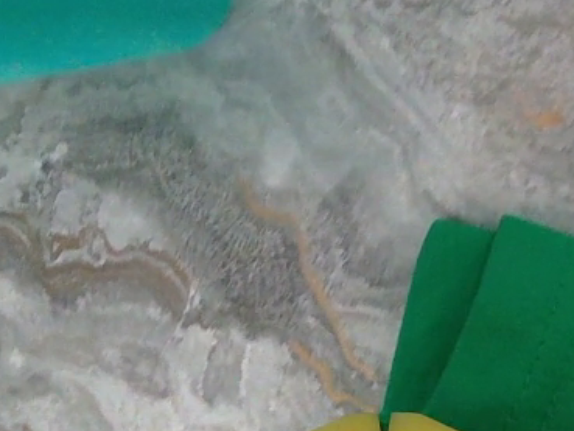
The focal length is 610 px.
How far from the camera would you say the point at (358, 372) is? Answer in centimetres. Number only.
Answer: 15.5
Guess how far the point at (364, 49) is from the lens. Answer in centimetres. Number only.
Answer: 14.7
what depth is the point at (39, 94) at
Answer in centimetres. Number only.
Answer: 19.4
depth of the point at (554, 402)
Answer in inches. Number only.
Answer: 4.7
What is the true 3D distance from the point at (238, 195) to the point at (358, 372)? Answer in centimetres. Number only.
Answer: 5.6
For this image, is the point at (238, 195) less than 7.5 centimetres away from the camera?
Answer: No
